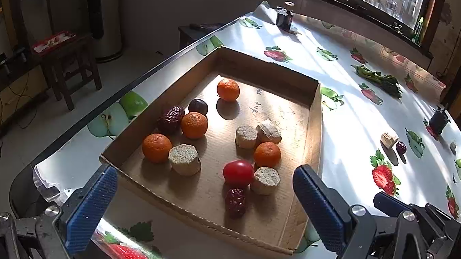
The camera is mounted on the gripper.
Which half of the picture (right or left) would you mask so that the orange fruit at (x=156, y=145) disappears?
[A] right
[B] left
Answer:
B
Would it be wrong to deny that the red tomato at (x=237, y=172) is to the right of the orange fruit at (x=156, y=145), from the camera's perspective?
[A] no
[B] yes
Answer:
B
